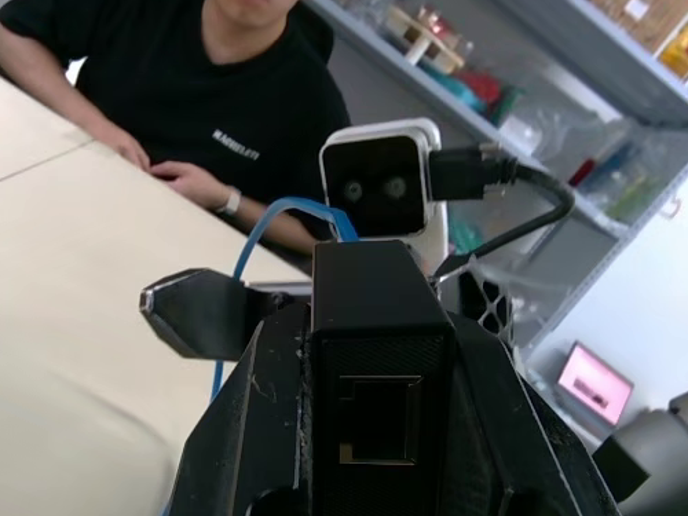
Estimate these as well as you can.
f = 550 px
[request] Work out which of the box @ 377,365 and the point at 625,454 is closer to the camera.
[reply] box @ 377,365
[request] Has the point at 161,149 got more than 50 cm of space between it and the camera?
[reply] Yes
